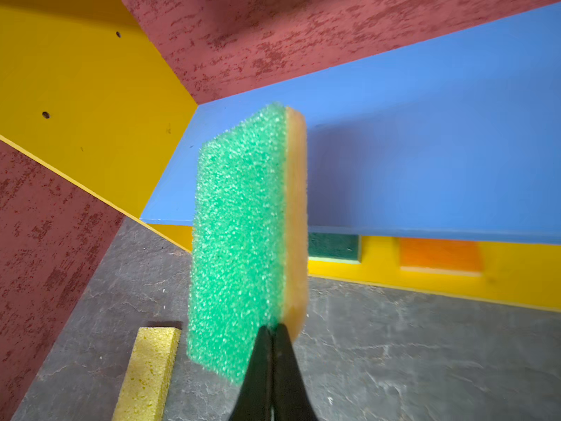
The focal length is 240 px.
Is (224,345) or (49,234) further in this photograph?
(49,234)

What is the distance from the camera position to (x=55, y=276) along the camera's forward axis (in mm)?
497

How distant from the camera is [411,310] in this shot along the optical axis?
264mm

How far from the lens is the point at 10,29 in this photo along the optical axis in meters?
0.18

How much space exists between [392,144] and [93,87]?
308 millimetres

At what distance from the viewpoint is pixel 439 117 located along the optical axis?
19.5 cm

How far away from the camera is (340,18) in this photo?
35.4 cm

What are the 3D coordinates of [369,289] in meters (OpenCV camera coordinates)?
(0.105, 0.087, 0.289)

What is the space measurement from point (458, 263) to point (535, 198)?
0.12 metres

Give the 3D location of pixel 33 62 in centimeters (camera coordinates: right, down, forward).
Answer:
(-22.5, -12.6, 19.9)

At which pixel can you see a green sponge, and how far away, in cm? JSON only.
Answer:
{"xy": [238, 240], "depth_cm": 11.6}

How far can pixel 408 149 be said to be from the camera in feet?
0.63

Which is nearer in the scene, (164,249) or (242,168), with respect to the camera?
(242,168)

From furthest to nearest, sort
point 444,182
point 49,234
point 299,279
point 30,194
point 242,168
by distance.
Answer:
point 49,234 → point 30,194 → point 444,182 → point 242,168 → point 299,279

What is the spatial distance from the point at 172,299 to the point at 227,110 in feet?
0.99

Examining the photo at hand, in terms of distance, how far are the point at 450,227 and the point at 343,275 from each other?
15.8 centimetres

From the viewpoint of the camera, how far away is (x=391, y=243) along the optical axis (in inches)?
11.49

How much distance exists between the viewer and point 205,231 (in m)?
0.14
